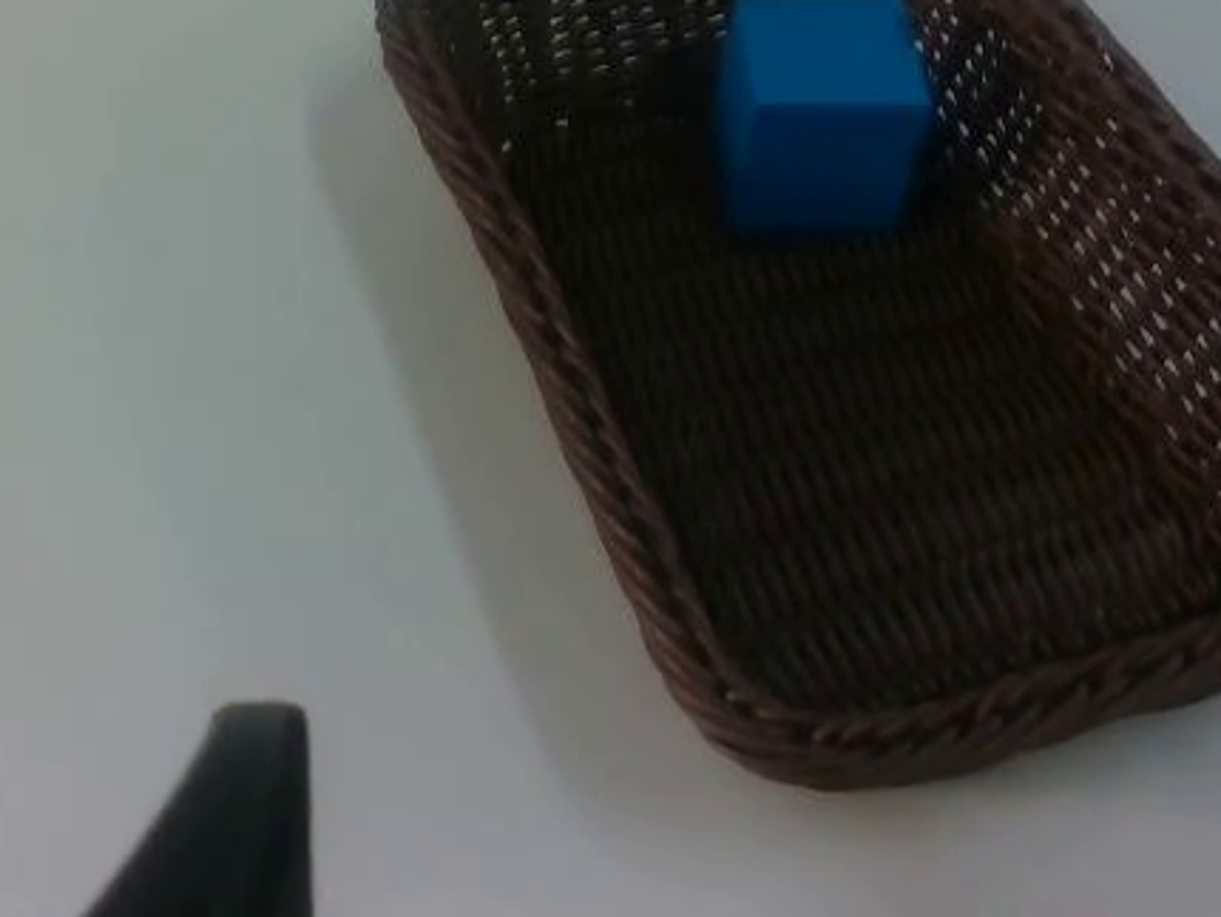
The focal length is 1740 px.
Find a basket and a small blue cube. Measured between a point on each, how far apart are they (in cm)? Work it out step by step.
Basket: at (915, 481), depth ~ 47.1 cm
Small blue cube: at (827, 95), depth ~ 48.8 cm
Gap in the image plane ~ 10.8 cm
Depth gap = 48.8 - 47.1 = 1.7 cm
Total distance = sqrt(gap in the image plane**2 + depth gap**2) = sqrt(10.8**2 + 1.7**2) = 10.9 cm
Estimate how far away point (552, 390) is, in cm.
43.0
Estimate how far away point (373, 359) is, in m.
0.52
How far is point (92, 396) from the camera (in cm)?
50.9
